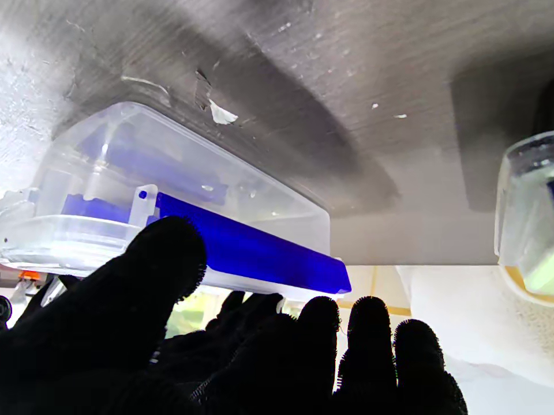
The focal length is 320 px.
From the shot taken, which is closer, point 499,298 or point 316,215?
point 316,215

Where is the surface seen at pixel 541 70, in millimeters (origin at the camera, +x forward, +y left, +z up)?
(99, -85, 44)

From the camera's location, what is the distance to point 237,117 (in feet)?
0.502

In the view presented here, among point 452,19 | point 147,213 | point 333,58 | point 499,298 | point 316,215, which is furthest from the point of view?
point 499,298

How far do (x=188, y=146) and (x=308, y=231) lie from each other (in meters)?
0.111

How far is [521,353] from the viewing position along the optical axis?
34.7cm

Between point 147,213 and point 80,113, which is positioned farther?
point 80,113

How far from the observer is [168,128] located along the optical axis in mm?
160

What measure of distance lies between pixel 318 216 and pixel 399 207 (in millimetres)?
63

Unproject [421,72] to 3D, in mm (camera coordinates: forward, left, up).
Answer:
(109, -50, 46)

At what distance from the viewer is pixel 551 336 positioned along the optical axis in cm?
33.7

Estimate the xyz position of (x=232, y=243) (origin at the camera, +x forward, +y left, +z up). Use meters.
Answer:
(0.161, 0.023, -0.018)

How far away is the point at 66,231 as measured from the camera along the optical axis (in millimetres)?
133

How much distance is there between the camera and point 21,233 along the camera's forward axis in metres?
0.145

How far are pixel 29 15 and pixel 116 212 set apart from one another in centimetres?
7.4

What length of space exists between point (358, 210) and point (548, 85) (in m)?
0.167

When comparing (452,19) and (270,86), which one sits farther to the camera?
(270,86)

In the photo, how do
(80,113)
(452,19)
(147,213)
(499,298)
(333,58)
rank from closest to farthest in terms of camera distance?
(452,19) → (333,58) → (147,213) → (80,113) → (499,298)

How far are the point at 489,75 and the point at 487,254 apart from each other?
1.067 feet

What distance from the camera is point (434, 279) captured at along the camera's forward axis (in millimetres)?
442

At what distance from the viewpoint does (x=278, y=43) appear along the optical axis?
10.6 cm

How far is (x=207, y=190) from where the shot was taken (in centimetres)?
17.7
